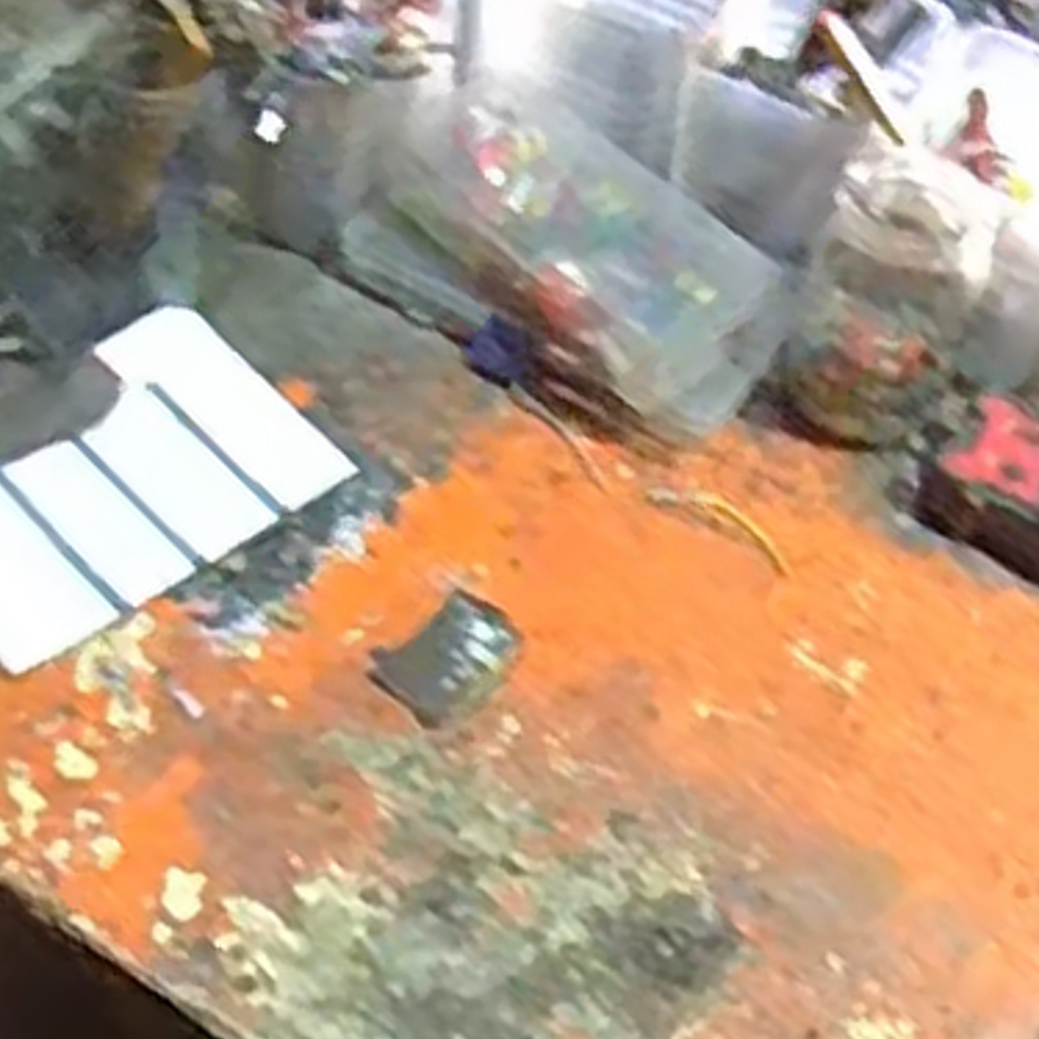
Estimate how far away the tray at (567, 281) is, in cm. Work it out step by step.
Edge pixels: (387, 156), (769, 364)
Actual size ~ 17.2 cm
Size in pixels = sqrt((769 - 387)**2 + (364 - 156)**2) = 435 px
Focal length ~ 1770 px
Distance = focal length * actual size / size in pixels = 1770 * 17.2 / 435 = 70.0 cm
